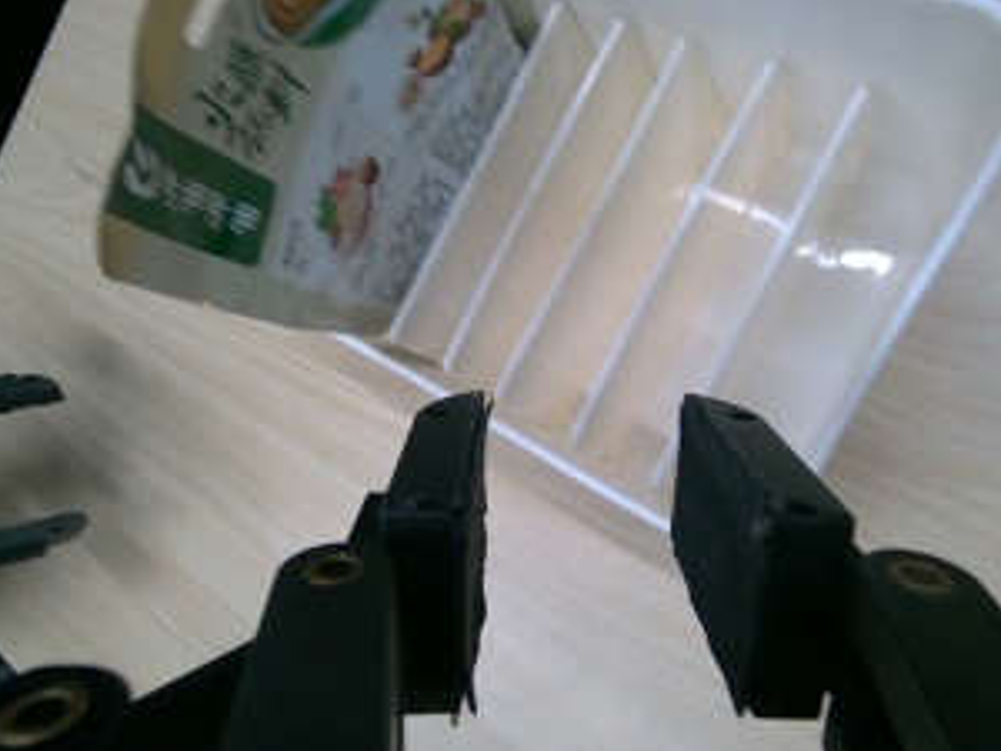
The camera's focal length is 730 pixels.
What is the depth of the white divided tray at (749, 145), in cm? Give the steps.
Actual size ~ 14.8 cm
Edge pixels: (518, 81), (908, 313)
Size in pixels = sqrt((908 - 518)**2 + (313 - 81)**2) = 454 px
Distance = focal length * actual size / size in pixels = 730 * 14.8 / 454 = 23.8 cm
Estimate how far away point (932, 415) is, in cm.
22.8
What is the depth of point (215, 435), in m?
0.348
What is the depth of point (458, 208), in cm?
23.5
